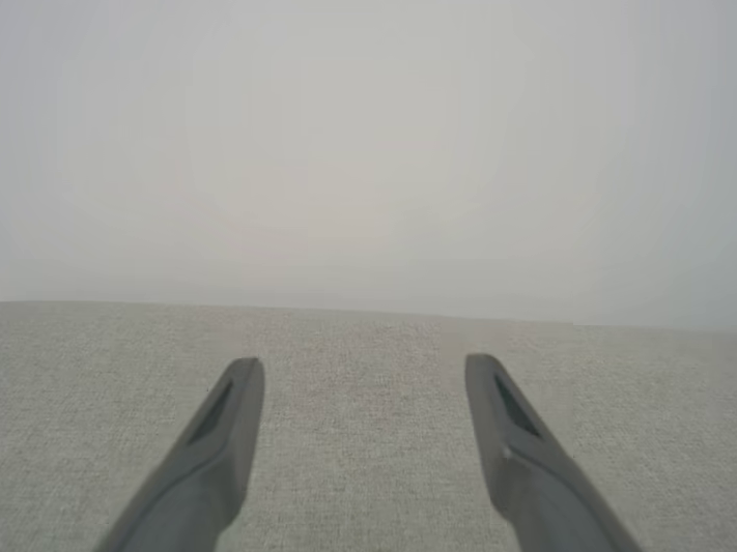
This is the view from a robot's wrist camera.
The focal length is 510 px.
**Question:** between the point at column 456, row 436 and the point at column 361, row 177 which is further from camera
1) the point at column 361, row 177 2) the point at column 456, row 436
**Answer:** 1

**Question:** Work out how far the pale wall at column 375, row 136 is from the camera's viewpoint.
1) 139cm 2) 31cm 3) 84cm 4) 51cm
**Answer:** 4

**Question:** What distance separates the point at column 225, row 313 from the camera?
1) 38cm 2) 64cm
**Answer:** 1

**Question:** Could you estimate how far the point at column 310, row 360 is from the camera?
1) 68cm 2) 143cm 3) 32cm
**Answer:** 3

